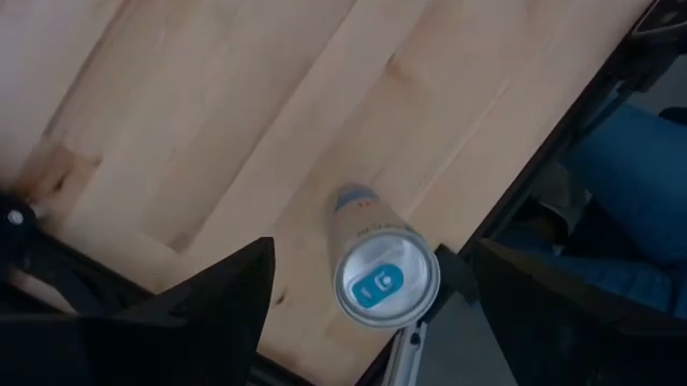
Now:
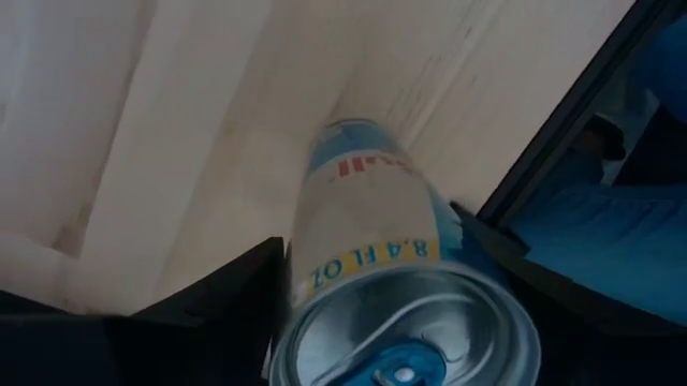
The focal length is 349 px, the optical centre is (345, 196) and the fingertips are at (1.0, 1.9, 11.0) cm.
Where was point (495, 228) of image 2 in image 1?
[467, 262]
